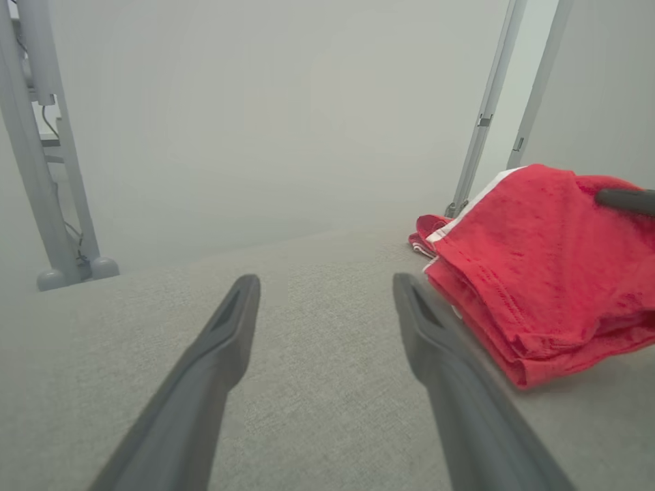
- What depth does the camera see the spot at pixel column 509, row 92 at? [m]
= 0.872
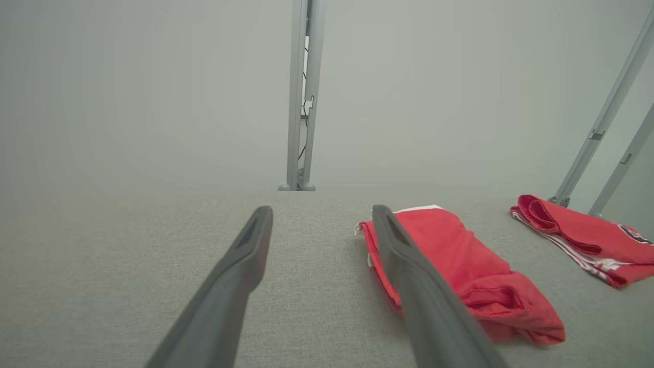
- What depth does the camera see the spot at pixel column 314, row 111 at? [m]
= 0.686
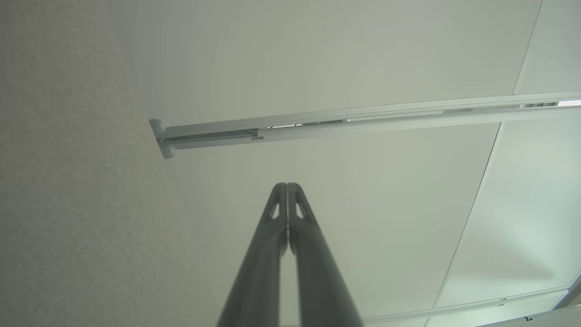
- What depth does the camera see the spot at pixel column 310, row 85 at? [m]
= 0.578
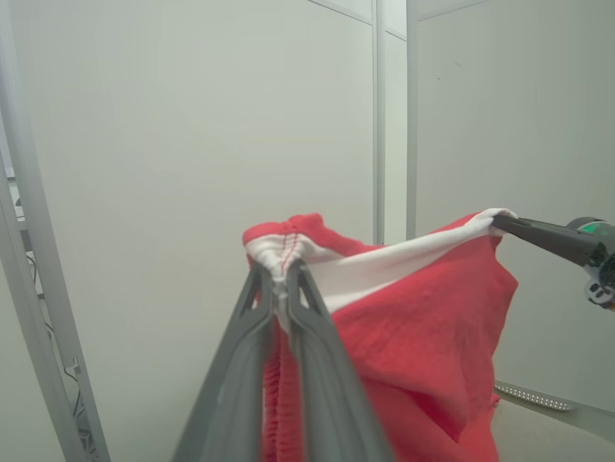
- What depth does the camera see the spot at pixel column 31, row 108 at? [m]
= 0.442
